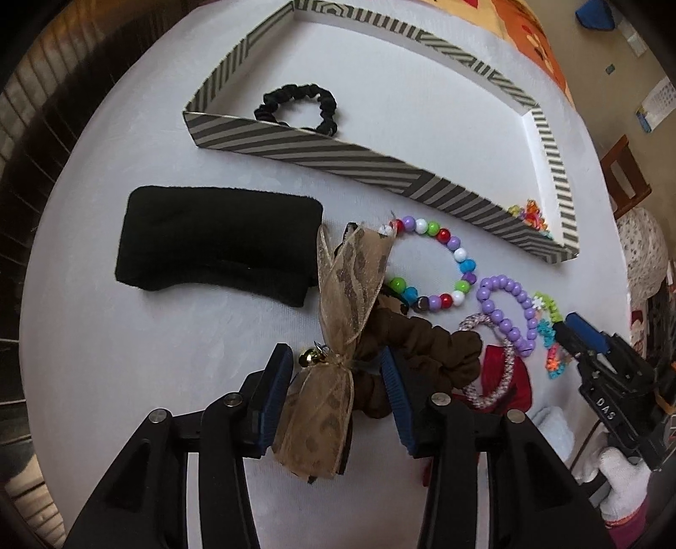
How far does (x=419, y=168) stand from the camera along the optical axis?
131 mm

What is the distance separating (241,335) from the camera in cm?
12.6

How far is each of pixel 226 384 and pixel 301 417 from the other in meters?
0.047

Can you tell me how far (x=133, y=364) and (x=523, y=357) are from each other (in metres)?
0.261

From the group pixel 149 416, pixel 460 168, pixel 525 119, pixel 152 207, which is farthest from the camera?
pixel 525 119

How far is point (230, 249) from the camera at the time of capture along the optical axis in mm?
110

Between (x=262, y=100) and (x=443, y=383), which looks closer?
(x=443, y=383)

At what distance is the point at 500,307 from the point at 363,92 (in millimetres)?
206

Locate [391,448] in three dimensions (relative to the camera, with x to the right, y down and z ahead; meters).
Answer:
(0.032, 0.098, 0.130)

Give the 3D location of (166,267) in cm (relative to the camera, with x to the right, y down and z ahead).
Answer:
(-8.2, -0.8, 10.5)

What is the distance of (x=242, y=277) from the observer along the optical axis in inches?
4.61

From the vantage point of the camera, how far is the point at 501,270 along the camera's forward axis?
174 millimetres

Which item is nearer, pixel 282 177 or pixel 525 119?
pixel 282 177

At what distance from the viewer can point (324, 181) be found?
15.3cm

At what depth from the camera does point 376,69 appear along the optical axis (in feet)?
0.611

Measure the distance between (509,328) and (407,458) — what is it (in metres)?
0.107

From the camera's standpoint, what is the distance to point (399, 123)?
0.581ft
